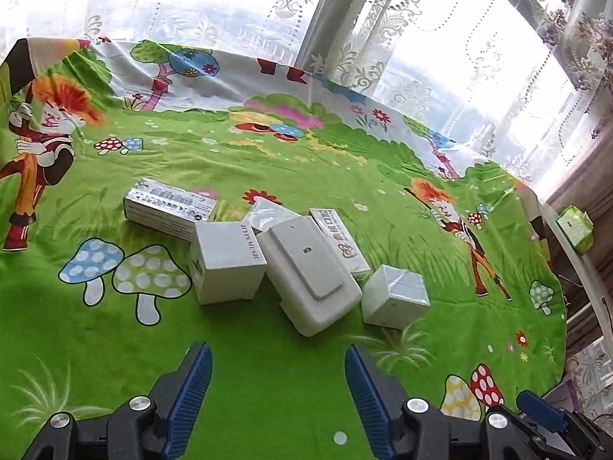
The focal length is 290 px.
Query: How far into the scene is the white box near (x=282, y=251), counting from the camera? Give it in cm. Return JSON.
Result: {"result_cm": 20.5}
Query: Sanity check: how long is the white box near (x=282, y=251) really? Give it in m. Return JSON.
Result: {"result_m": 0.083}
